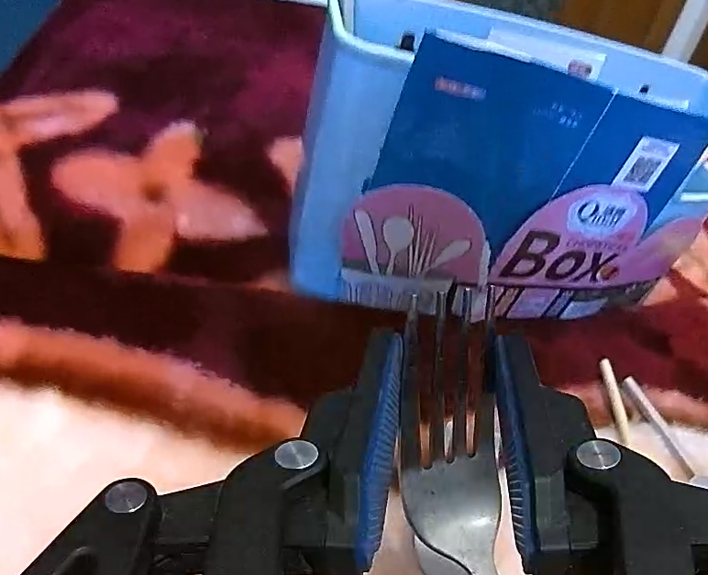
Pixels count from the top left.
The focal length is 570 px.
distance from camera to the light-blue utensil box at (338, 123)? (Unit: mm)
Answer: approximately 176 mm
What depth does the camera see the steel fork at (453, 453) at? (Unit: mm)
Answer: approximately 127 mm
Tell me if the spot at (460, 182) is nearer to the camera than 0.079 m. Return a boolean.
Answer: false
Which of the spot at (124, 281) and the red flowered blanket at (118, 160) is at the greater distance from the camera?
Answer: the red flowered blanket at (118, 160)
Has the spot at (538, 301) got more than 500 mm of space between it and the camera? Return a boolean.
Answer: false
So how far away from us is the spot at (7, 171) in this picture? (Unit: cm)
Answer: approximately 23 cm
